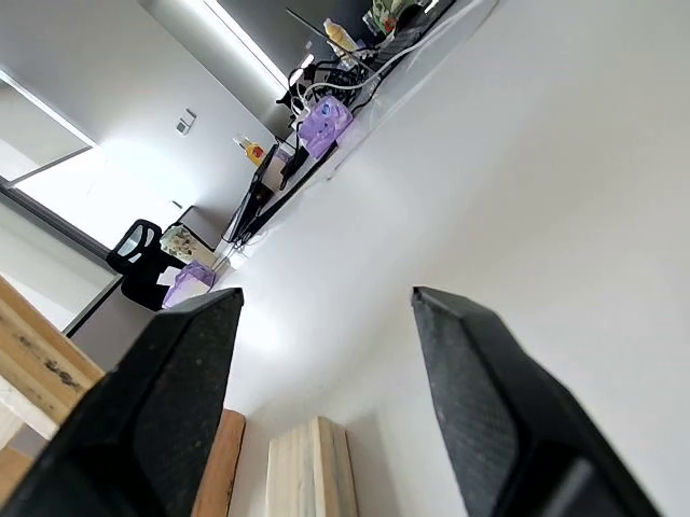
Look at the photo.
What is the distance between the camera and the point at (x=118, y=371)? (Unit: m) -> Roughly 0.061m.
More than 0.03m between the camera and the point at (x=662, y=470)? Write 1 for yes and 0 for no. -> 1
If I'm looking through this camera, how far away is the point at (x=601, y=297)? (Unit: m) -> Roughly 0.110m.
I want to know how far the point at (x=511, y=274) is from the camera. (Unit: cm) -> Roughly 14.4cm.
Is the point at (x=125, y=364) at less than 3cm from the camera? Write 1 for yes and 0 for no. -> 0
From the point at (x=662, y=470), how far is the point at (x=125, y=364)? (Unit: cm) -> Roughly 12.0cm.
